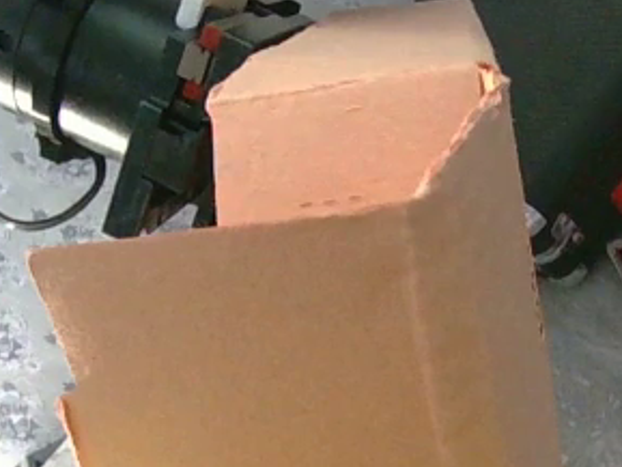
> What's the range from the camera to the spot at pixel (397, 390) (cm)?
7.6cm
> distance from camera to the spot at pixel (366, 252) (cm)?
7.2cm
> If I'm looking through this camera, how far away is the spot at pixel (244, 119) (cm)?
10.6cm
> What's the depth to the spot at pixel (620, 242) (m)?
0.437m
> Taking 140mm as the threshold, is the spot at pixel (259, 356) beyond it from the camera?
no
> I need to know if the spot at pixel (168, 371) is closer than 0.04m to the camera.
no
